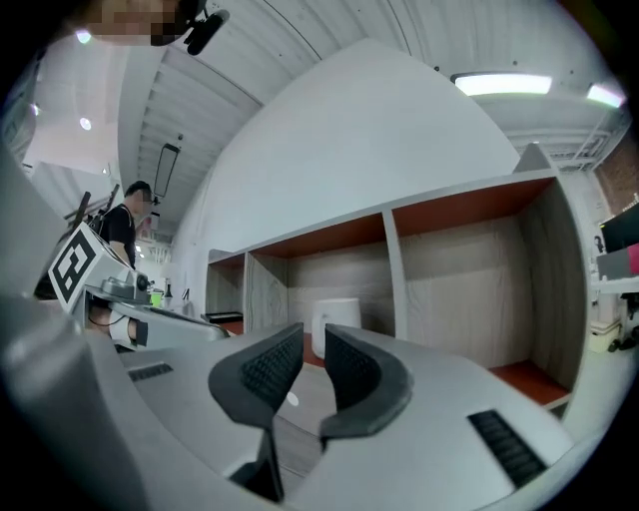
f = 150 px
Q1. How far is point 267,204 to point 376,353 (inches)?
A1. 23.9 in

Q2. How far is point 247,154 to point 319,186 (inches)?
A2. 32.4 in

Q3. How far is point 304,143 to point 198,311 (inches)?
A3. 49.7 in

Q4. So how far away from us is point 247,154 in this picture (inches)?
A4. 34.3 in

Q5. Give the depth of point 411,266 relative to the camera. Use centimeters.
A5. 25.6 cm

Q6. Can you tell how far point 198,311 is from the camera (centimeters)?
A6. 89.2 cm

